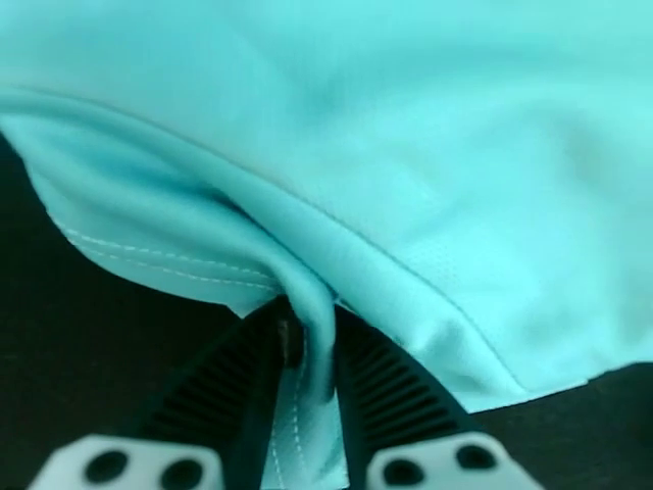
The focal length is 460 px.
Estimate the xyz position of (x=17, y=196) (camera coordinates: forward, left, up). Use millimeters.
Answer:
(133, 87, 12)

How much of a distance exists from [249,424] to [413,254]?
6.2 centimetres

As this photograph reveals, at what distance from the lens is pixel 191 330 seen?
0.152m

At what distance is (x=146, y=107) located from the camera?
0.365ft

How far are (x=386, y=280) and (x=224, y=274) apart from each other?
0.145 ft

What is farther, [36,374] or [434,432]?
[36,374]

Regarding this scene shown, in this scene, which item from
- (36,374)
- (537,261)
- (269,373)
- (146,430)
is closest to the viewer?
(146,430)

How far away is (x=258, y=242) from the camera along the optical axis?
0.119 meters

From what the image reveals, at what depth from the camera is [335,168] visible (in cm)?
11.6

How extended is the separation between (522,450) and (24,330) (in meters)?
0.181

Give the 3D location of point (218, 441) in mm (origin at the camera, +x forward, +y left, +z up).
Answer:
(82, 18, -36)

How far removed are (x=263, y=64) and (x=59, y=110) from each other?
0.165 ft

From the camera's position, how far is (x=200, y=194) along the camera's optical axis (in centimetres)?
11.9

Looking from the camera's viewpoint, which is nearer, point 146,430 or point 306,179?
point 146,430

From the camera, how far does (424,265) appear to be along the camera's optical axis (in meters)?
0.126

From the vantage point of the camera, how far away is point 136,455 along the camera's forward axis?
73 mm

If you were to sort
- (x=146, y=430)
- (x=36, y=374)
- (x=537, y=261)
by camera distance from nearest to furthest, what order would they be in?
1. (x=146, y=430)
2. (x=537, y=261)
3. (x=36, y=374)

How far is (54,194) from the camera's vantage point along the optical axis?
0.120m

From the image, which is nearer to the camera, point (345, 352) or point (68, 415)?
point (345, 352)

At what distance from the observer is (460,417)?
3.37 inches

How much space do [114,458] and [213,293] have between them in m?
0.063

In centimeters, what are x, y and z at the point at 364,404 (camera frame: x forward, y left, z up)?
(9.2, -0.9, -3.3)
